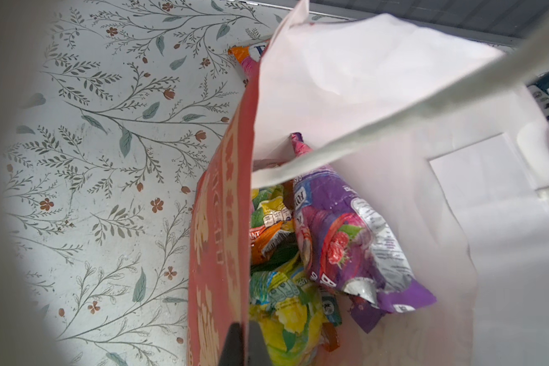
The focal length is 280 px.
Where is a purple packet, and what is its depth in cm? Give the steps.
Location: (352, 254)
Edge pixels: (309, 275), (387, 225)
Size in the image = sqrt((387 - 309)^2 + (275 - 225)^2) = 93 px
Real size ≈ 6.0 cm
Distance = focal length * real size / size in the image = 280 * 6.0 / 93 = 18.1 cm
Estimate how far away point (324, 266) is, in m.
0.188
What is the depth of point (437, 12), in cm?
51.3
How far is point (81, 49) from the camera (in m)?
0.398
